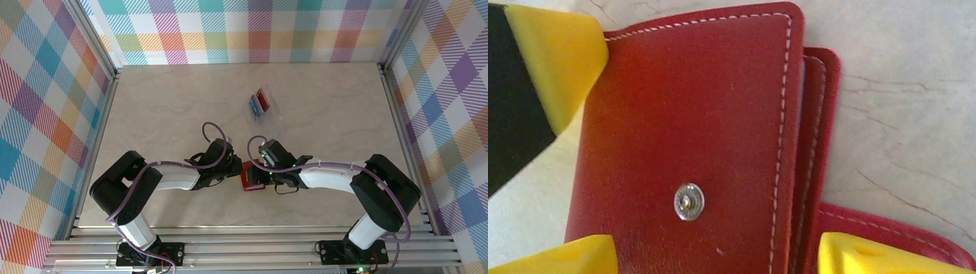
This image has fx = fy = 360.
What 3D move, in the hand's own frame, puts the fingertips on the folded wallet at (698, 126)?
A: 0.5 centimetres left, 2.7 centimetres up and 1.9 centimetres forward
B: 0.5 centimetres left, 2.7 centimetres down and 1.9 centimetres forward
A
